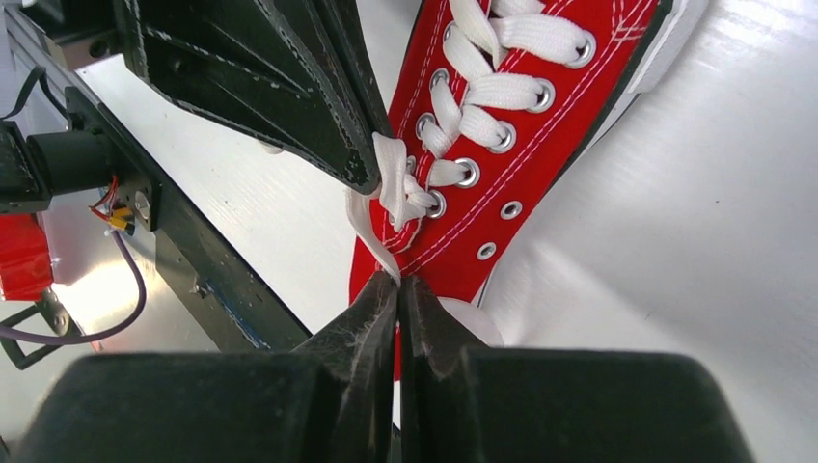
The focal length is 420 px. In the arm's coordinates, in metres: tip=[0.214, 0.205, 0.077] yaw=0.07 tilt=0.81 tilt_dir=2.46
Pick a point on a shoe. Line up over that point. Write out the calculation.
Shoe: at (527, 72)
Going straight down, the gripper lands at: (398, 280)
Offset right in the picture ≈ 0.032 m
Offset up in the picture ≈ 0.070 m
Picture right, in the arm's axes = (cos(yaw), sin(yaw)) = (cos(0.07), sin(0.07)) = (0.998, 0.070)
Picture up, in the arm's axes = (-sin(yaw), cos(yaw)) = (-0.070, 0.998)
Move = offset right × picture right + offset up × picture up = 0.032 × (0.998, 0.070) + 0.070 × (-0.070, 0.998) = (0.027, 0.072) m
New position = tip + move = (0.214, 0.205) + (0.027, 0.072) = (0.241, 0.277) m
Distance to move = √(0.027² + 0.072²) = 0.077 m
Lined up before moving (within 0.02 m)? 0.077 ≥ 0.02, so no
